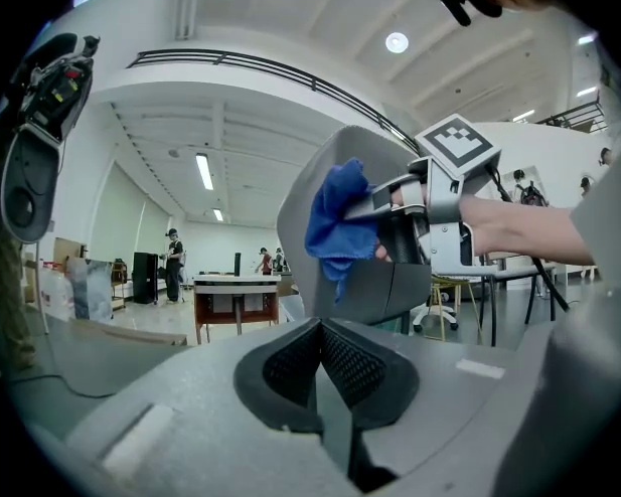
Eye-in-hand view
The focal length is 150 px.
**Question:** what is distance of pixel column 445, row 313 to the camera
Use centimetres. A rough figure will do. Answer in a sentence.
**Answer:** Pixel column 445, row 313 appears at a camera distance of 96 centimetres.

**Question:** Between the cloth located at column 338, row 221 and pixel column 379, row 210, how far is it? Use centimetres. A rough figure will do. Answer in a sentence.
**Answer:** The straight-line distance between pixel column 379, row 210 and the cloth located at column 338, row 221 is 6 centimetres.

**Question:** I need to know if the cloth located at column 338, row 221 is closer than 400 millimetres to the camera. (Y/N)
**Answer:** Y.

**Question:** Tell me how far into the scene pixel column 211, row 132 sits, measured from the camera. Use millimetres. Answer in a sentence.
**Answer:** Along the camera's viewing axis, pixel column 211, row 132 is 1831 millimetres out.

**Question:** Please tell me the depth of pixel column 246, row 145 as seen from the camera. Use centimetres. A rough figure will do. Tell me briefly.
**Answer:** Pixel column 246, row 145 is at a depth of 225 centimetres.

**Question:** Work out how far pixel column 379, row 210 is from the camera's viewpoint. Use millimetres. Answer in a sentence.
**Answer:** The camera sees pixel column 379, row 210 at a depth of 155 millimetres.

